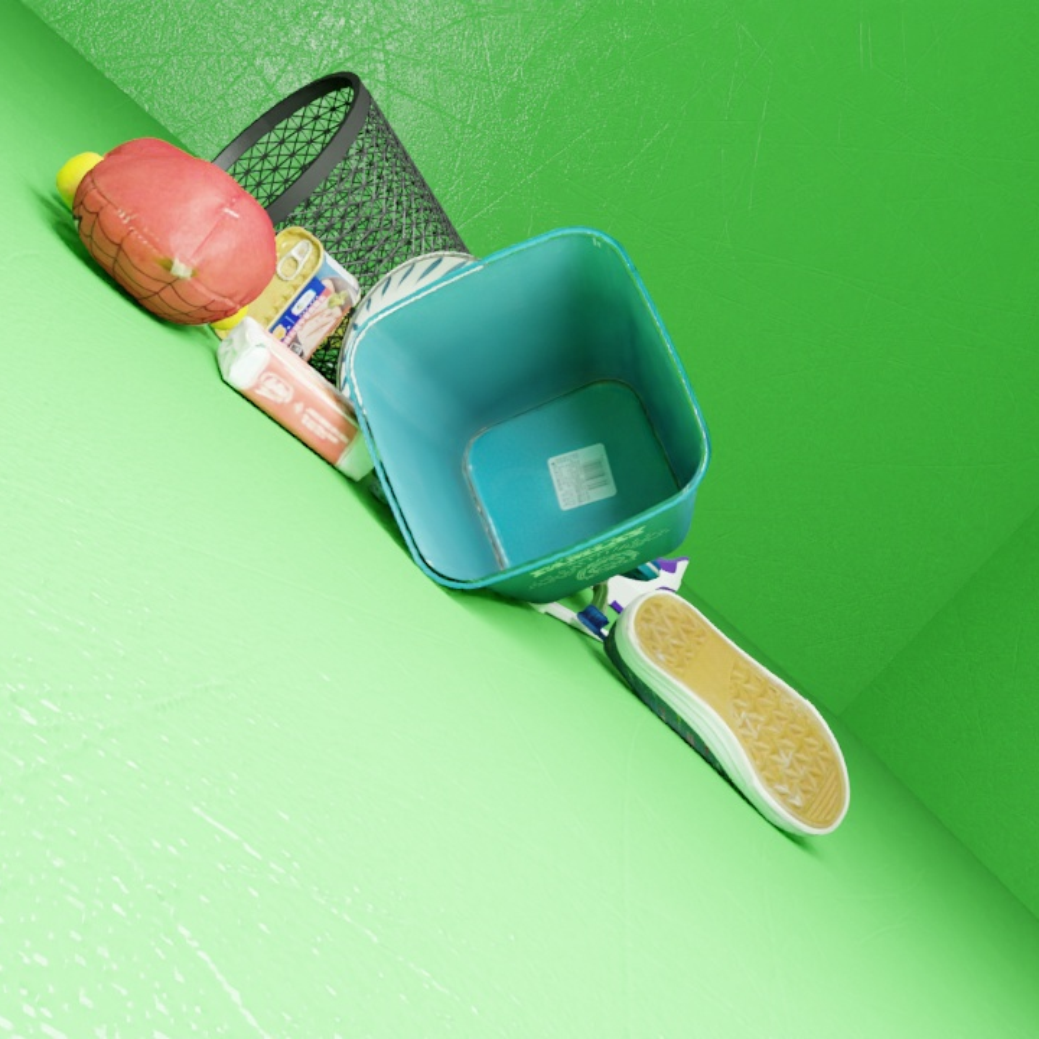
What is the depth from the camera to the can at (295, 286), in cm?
97.1
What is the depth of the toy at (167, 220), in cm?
86.5
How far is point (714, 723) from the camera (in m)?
0.995
